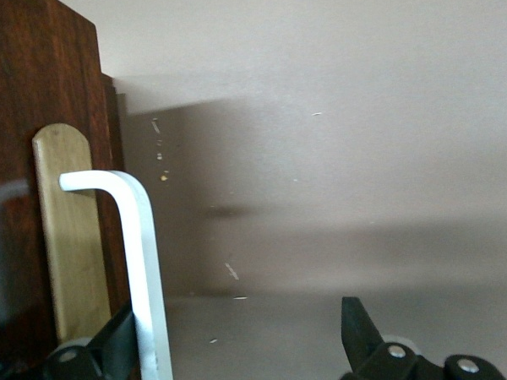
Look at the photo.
To line up with the white bar handle near (125, 189), the gripper must shift left.
